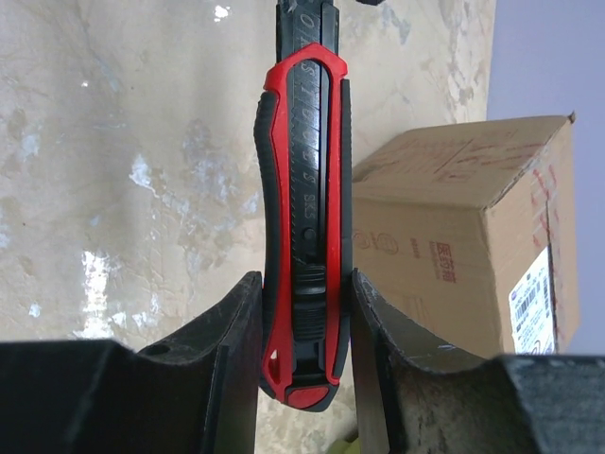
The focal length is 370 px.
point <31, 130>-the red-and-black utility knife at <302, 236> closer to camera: The red-and-black utility knife at <302, 236>.
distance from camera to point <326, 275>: 14 centimeters.
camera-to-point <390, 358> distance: 7 centimeters.
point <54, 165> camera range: 24 centimeters.
